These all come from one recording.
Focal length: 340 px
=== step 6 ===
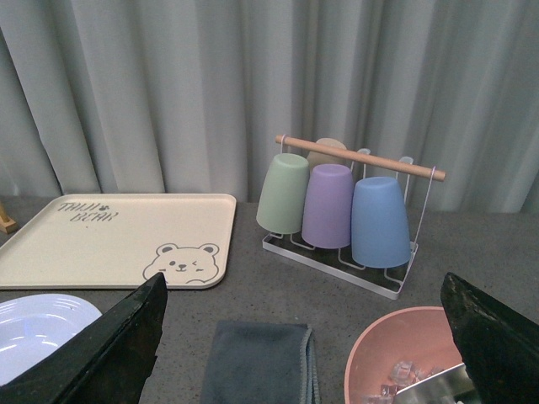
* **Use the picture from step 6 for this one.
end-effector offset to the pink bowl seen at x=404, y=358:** 5.1 inches right / 9.3 inches down / 5.5 inches forward
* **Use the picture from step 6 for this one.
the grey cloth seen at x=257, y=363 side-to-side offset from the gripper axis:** 0.9 inches left
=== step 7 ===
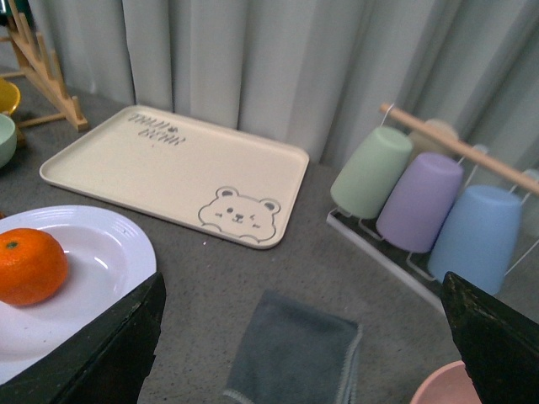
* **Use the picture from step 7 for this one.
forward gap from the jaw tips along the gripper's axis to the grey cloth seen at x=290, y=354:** 5.7 inches
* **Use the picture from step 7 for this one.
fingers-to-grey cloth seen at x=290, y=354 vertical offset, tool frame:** 9.3 inches down
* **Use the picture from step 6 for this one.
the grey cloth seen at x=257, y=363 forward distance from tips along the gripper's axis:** 6.3 inches
